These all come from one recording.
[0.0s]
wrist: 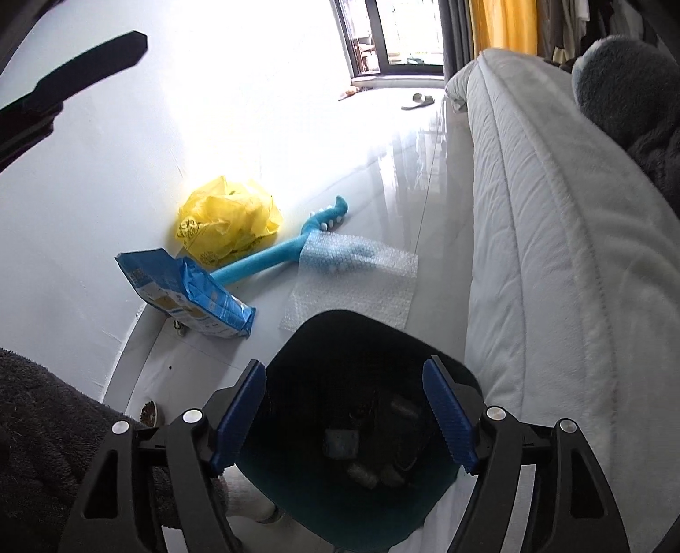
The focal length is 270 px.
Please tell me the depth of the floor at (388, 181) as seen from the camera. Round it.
It's 88 cm away.
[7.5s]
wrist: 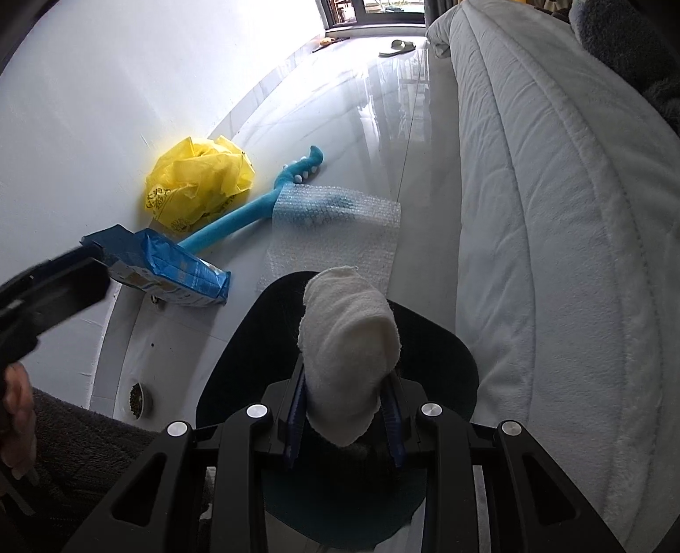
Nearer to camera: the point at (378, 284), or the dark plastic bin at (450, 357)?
The closer one is the dark plastic bin at (450, 357).
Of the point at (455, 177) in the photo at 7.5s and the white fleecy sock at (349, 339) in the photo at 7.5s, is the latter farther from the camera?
No.
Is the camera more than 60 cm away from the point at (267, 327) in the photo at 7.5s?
No.
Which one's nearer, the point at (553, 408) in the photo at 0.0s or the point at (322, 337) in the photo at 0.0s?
The point at (553, 408) in the photo at 0.0s, I think.
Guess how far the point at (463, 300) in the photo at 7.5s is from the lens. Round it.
Maybe 26 cm.
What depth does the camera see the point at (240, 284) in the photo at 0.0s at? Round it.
Maybe 75 cm.
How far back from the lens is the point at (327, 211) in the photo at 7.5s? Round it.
Somewhere near 60 cm.
